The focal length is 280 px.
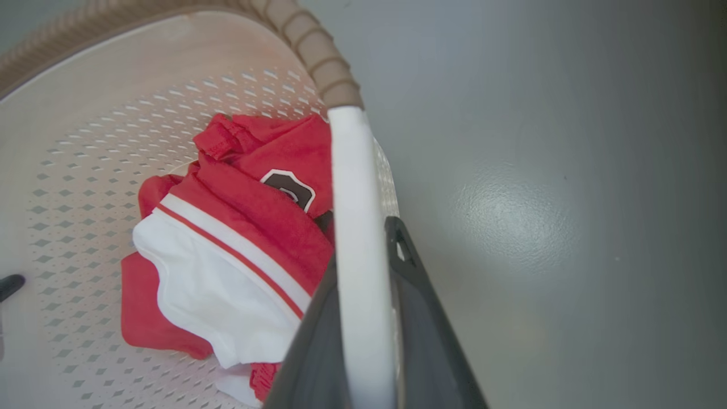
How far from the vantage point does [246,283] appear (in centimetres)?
15.2

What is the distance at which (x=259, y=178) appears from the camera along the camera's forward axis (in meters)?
0.17

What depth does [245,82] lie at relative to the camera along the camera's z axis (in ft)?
0.51

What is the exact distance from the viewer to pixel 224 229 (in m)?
0.15

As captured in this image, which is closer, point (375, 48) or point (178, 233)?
point (178, 233)

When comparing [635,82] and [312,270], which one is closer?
[312,270]

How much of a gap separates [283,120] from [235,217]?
68mm

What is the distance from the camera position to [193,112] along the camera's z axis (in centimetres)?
17.7

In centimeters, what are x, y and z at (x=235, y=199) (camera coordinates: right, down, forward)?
(-7.3, -0.2, 16.1)

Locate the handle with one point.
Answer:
[352, 198]

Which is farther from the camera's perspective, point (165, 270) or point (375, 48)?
point (375, 48)

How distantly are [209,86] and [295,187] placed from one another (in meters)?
0.08

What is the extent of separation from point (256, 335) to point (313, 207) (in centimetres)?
8.0

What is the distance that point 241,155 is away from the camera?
176mm

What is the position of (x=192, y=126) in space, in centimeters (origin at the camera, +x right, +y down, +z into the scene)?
(-11.6, -5.3, 18.9)

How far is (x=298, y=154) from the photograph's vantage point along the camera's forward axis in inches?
6.54

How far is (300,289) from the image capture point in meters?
0.14

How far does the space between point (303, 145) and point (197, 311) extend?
0.12 meters
